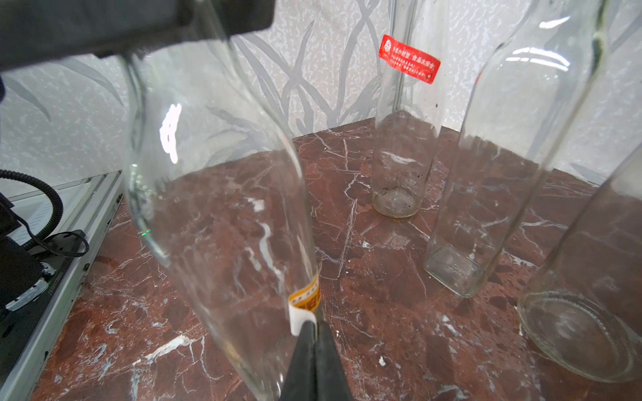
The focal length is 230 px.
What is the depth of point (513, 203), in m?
0.159
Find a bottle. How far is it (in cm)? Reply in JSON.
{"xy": [536, 78], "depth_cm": 12.6}
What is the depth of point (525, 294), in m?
0.212
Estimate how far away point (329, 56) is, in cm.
57.8
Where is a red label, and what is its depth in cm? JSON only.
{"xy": [409, 60], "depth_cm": 21.8}
